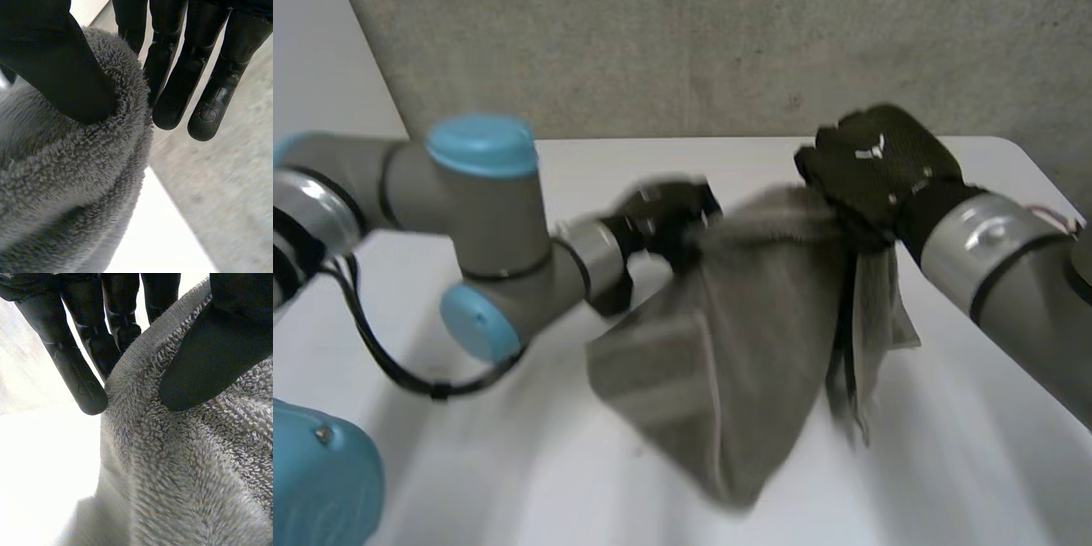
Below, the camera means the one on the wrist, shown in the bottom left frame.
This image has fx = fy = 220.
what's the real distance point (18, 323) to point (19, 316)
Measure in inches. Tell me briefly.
Point (18, 323) and point (19, 316) sit about 0.6 inches from each other.
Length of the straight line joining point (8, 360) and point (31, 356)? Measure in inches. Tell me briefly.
The straight-line distance between point (8, 360) and point (31, 356) is 2.0 inches.
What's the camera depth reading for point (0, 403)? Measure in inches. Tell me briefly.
The estimated depth of point (0, 403) from the camera is 21.0 inches.
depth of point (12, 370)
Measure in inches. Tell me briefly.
The z-distance from the camera to point (12, 370) is 21.0 inches.
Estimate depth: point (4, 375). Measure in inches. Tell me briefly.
Along the camera's viewing axis, point (4, 375) is 20.7 inches out.
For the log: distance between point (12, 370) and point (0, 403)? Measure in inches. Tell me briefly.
Point (12, 370) and point (0, 403) are 3.1 inches apart.
